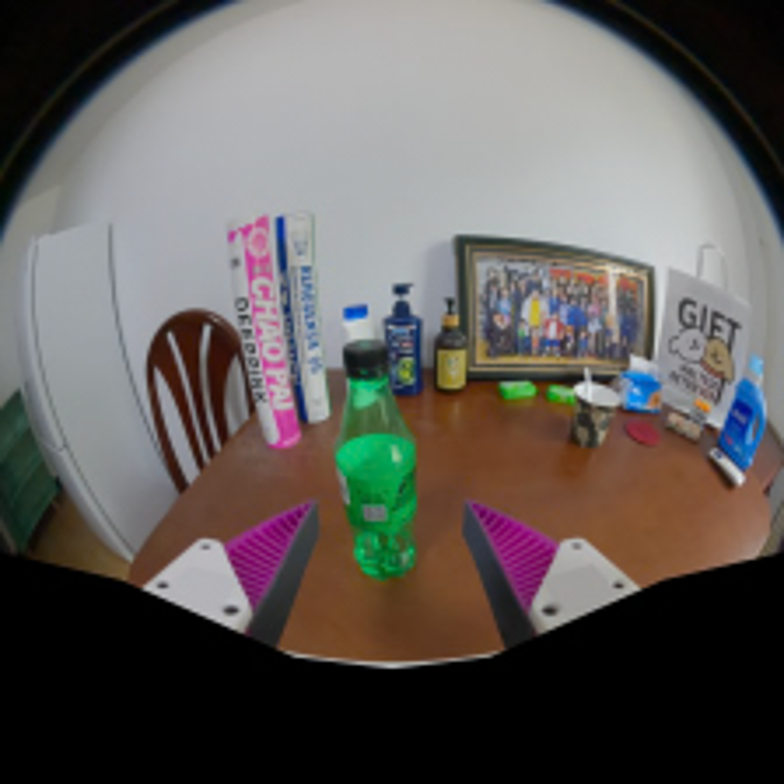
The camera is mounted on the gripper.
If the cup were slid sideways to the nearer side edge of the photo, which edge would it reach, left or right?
right
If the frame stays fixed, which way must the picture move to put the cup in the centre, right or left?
left
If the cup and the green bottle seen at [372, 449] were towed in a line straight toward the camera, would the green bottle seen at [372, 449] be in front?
yes
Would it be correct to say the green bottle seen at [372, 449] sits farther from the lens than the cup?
no
